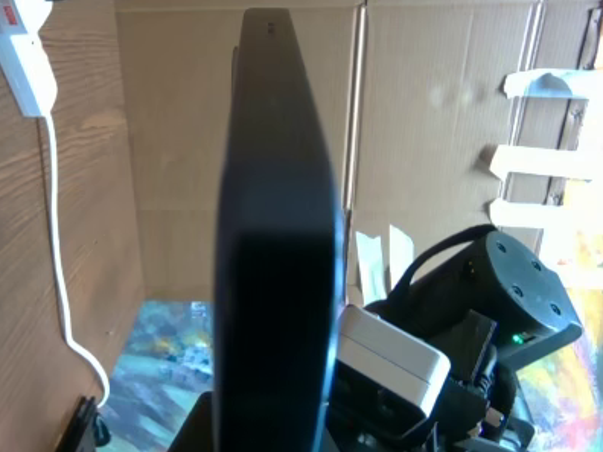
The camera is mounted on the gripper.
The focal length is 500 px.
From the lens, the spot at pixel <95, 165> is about 29.0 inches away.
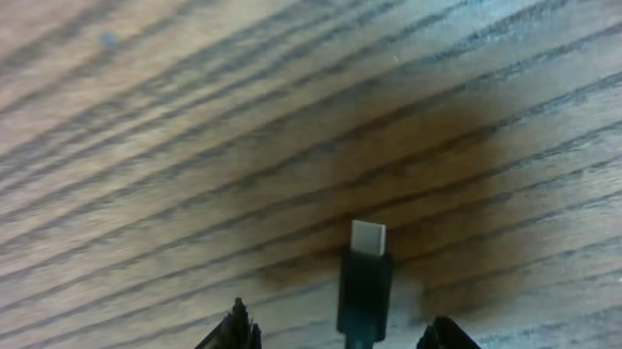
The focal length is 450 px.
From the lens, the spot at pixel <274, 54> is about 4.1 inches away.
